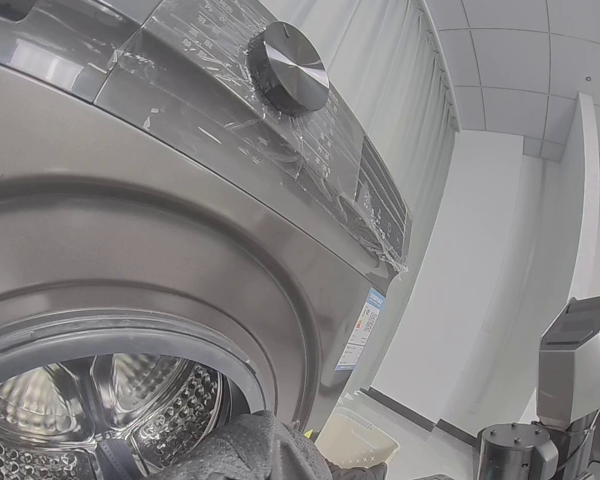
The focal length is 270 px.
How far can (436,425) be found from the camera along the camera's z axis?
79.93 inches

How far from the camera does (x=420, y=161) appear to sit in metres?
1.95

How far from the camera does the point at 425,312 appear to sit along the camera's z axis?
2.30 metres

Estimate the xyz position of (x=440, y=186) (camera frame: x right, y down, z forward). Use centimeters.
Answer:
(137.2, -55.6, 252.6)

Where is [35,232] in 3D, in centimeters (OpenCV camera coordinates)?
(-11.8, -1.0, 8.6)

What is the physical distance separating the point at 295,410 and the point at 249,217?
0.24 m

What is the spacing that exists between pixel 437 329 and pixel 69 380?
257.2cm

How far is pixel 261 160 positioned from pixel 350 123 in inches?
4.57

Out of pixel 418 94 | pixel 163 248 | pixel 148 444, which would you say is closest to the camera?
pixel 163 248

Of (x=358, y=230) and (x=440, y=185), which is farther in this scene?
(x=440, y=185)

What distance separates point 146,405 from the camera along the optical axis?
0.42 meters

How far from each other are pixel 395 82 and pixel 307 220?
65.66 inches

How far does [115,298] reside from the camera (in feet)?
0.40

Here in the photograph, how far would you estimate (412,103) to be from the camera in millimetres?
1716

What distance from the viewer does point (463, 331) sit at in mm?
2119

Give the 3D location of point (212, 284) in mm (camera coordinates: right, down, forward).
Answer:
(-57, 28, 167)

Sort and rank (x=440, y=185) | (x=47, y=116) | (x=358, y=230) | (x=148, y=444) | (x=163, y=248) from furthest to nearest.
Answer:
(x=440, y=185)
(x=148, y=444)
(x=358, y=230)
(x=163, y=248)
(x=47, y=116)

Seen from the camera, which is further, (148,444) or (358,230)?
(148,444)

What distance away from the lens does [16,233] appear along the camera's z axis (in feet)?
0.26

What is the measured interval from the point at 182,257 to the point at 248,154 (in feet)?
0.24

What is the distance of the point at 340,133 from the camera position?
222mm

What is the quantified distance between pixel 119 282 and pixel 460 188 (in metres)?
3.06

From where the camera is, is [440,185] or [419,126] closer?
[419,126]
